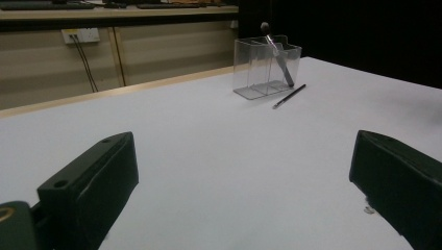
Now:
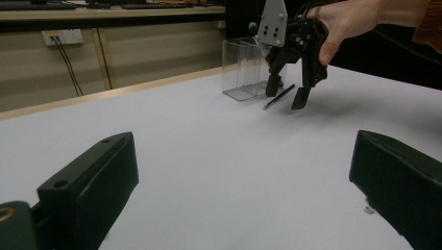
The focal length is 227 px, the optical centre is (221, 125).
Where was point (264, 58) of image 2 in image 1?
[275, 58]
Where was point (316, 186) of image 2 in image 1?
[322, 185]
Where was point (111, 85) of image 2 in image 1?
[124, 83]
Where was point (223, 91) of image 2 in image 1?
[234, 89]
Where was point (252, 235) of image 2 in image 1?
[257, 228]
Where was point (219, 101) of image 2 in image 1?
[229, 100]
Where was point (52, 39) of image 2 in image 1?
[71, 37]
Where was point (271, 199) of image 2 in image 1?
[277, 195]
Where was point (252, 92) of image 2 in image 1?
[263, 91]
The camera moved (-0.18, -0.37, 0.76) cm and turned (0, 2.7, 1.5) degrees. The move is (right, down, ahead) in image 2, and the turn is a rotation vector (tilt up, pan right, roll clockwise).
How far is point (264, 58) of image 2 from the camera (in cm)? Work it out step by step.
Match in image 1: (275, 58)
Lens distortion: small
Without the rotation = (275, 58) rotated by (0, -2.7, -1.5) degrees = (262, 57)
Disparity in x = 262 - 264 = -2 px, too small to triangulate
Depth by eye: about 40.6 cm
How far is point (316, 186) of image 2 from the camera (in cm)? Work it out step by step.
Match in image 1: (322, 185)
Lens distortion: small
Without the rotation = (322, 185) rotated by (0, -2.7, -1.5) degrees = (311, 181)
Disparity in x = 311 - 316 = -5 px, too small to triangulate
Depth by eye: about 24.0 cm
